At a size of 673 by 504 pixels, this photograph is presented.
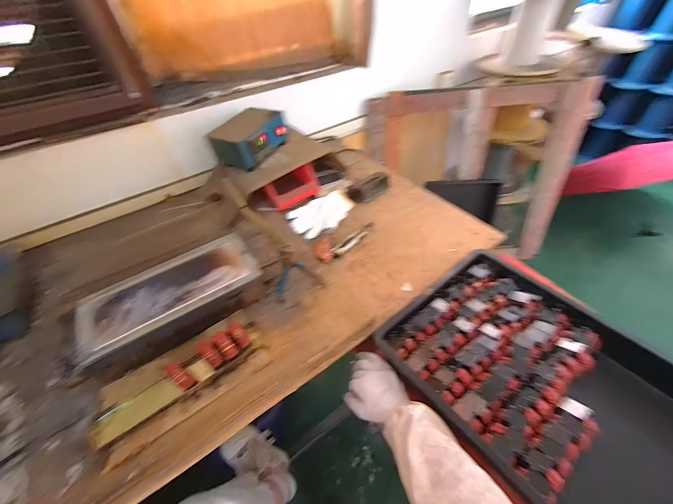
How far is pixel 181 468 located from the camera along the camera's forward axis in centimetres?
45.3

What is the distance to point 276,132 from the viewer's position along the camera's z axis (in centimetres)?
85.3

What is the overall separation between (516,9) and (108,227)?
1.836m

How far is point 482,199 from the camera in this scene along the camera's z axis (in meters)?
1.362

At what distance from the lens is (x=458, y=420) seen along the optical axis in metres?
0.464

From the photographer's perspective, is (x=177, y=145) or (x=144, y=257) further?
(x=177, y=145)

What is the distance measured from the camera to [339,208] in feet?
2.862

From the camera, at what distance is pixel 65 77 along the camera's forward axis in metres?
0.740

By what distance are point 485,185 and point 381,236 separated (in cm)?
82.7

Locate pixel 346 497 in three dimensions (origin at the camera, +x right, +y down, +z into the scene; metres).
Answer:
(0.036, 0.850, 0.981)

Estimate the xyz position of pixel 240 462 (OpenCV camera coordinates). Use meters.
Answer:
(-0.262, 0.574, 0.775)

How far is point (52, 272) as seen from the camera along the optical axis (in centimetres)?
74.5

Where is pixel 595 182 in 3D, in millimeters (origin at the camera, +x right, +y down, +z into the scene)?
(1534, -409, 1678)

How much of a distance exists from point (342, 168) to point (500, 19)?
1.069 meters

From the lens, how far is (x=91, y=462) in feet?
1.476

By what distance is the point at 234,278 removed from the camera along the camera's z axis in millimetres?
600

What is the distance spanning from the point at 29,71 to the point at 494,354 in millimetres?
1235

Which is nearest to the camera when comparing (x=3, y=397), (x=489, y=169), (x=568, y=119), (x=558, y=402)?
(x=558, y=402)

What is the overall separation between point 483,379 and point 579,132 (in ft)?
4.461

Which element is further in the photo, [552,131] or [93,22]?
[552,131]

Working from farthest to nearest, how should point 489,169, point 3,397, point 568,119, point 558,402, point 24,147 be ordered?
1. point 489,169
2. point 568,119
3. point 24,147
4. point 3,397
5. point 558,402

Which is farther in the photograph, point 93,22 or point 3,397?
point 93,22

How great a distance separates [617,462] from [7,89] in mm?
1447
